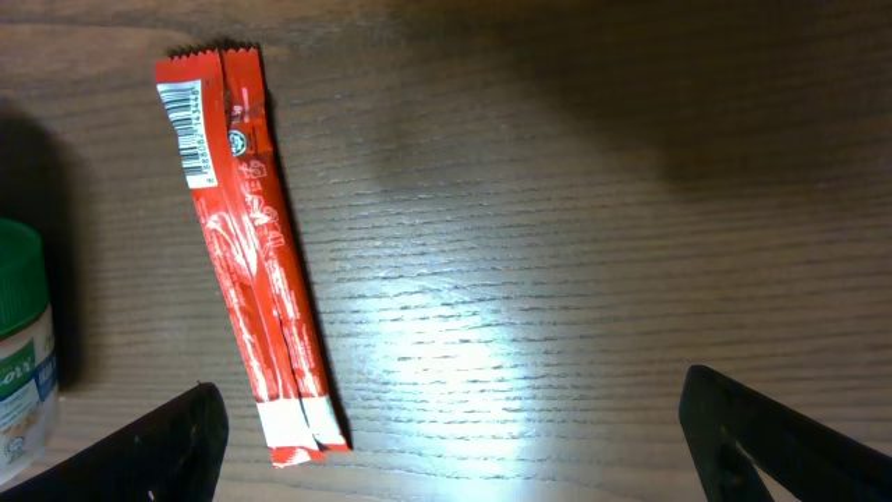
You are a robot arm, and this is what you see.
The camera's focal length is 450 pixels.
<question>For alignment with the green cap, is a rightward move of the end effector required? Answer yes or no.</question>
<answer>no</answer>
<question>how much further does the gripper need to advance to be level with the jar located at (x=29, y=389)</question>
<answer>about 5.1 cm</answer>
<question>Is the green cap beyond where the jaws end up after a 5 cm advance along their pointing direction? Answer yes or no.</question>
<answer>yes</answer>
<question>Is the target, the jar, left or right of where the fingers are?</question>
<answer>left</answer>
